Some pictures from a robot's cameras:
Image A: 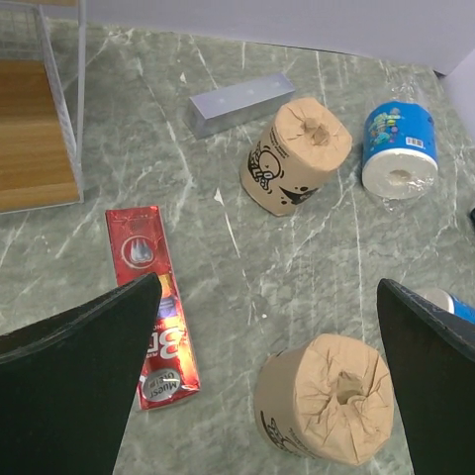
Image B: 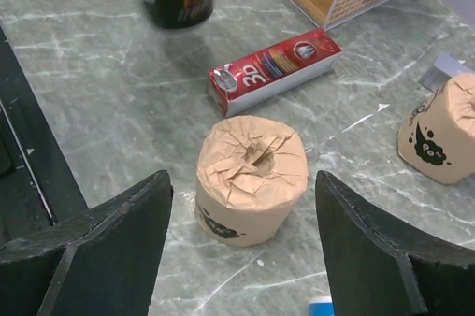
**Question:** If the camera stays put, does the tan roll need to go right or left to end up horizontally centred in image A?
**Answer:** Left

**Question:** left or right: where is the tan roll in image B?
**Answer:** Right

